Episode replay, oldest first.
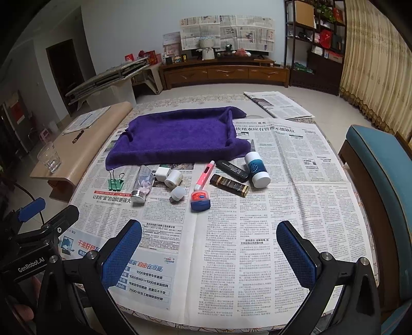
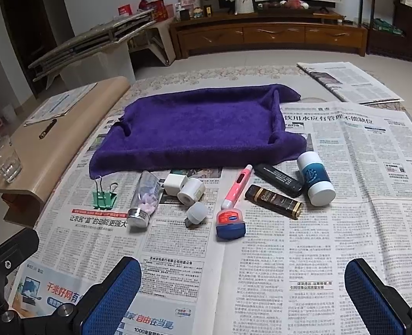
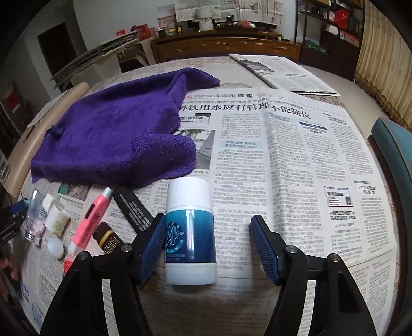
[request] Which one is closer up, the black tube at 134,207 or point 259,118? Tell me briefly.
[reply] The black tube at 134,207, it seems.
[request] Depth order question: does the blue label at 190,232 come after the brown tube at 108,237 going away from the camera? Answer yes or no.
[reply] No.
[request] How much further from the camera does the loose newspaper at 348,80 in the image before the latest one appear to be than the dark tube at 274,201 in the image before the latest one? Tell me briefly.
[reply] About 23.4 centimeters.
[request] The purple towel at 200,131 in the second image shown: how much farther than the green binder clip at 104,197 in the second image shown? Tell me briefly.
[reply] Roughly 7.1 centimeters farther from the camera.
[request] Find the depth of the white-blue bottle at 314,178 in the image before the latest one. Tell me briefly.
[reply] Looks like 28.7 centimeters.
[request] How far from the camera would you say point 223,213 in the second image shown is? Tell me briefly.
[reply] Point 223,213 in the second image shown sits about 29.6 centimeters away.
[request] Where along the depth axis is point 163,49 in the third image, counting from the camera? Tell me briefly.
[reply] About 147.0 centimeters from the camera.
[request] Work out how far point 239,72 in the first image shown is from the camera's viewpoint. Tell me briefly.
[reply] Around 179.5 centimeters.
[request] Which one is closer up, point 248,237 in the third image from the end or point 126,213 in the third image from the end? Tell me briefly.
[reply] Point 248,237 in the third image from the end is closest.
